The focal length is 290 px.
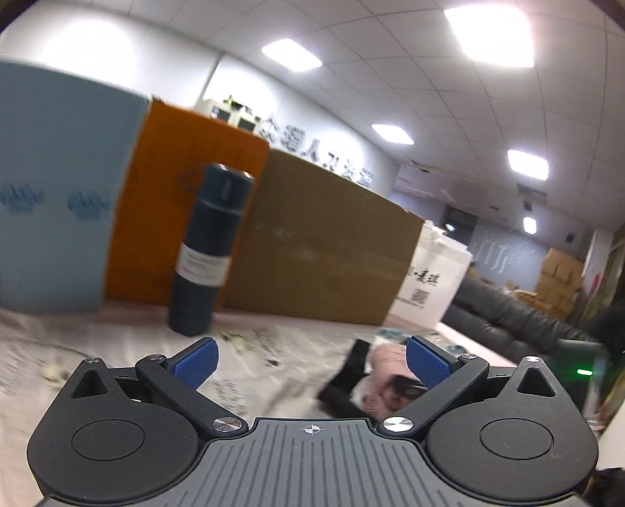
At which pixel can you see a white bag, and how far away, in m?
[434,281], 0.766 m

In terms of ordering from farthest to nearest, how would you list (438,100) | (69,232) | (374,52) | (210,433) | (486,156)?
(486,156) → (438,100) → (374,52) → (69,232) → (210,433)

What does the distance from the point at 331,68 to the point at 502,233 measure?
4.756m

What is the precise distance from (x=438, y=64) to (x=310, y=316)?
2770mm

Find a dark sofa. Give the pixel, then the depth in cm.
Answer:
(515, 323), 136.9 cm

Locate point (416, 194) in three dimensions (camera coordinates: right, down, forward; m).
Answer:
(2.201, -1.639, 5.924)

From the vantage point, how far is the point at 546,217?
436.1cm

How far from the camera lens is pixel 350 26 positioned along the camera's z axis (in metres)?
1.939

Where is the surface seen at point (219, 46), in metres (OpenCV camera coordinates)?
(-1.246, -2.920, 2.841)

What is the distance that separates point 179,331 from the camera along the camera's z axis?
1.141 ft

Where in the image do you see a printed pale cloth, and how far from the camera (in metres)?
[116,351], 0.253 metres

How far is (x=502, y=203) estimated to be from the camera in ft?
16.392

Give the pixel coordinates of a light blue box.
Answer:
[58, 194]

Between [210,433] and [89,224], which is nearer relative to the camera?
[210,433]

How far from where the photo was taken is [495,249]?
5.333 metres

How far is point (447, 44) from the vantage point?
1.698 m

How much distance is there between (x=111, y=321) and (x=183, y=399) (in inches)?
12.38

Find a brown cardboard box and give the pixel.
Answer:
[320,249]

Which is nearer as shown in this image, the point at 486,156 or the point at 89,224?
the point at 89,224

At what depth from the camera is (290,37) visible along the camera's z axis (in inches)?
93.86

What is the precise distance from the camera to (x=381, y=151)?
546.7 centimetres

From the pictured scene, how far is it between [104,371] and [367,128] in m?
5.336

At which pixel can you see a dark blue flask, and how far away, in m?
[206,254], 0.339 m
